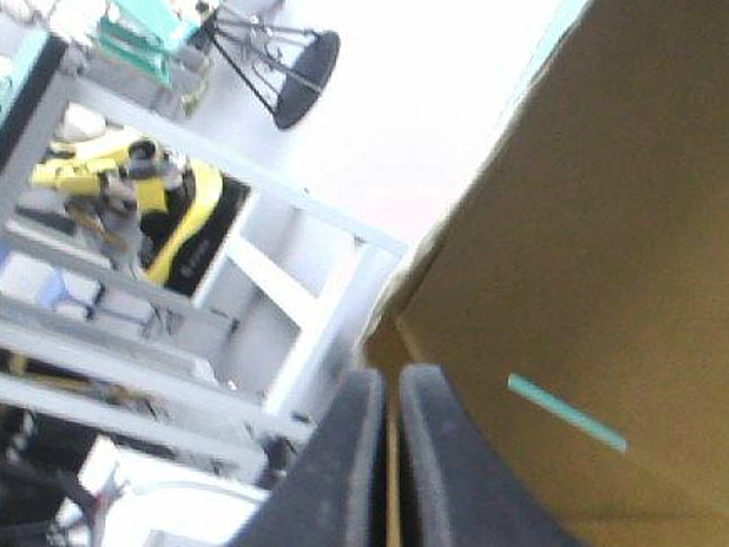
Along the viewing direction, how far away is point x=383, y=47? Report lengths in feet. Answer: Depth: 10.4 feet.
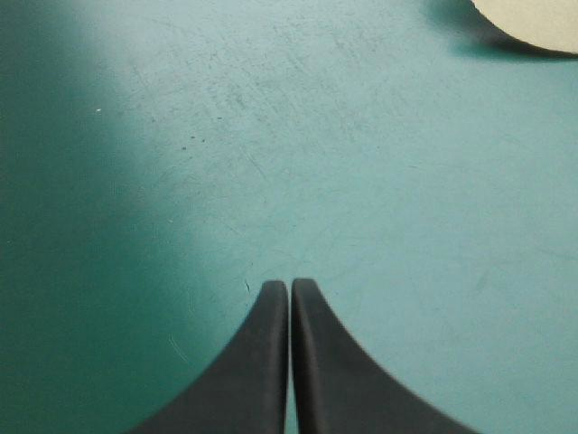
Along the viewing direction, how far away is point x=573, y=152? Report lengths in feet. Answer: Depth: 1.1 feet.
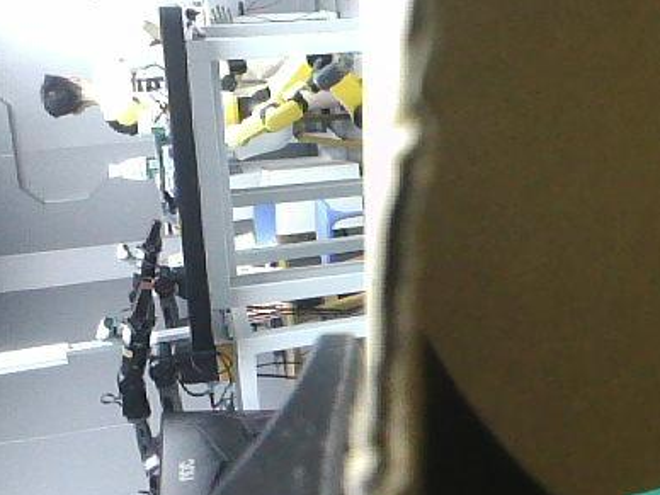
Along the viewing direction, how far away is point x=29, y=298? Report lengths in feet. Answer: Depth: 18.3 feet.
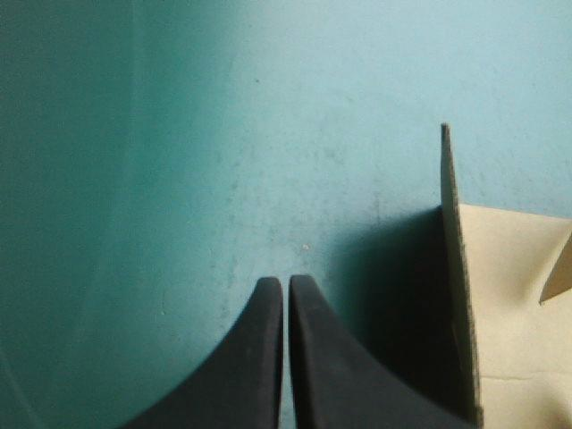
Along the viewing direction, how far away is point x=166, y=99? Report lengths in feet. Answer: Depth: 0.9 feet.
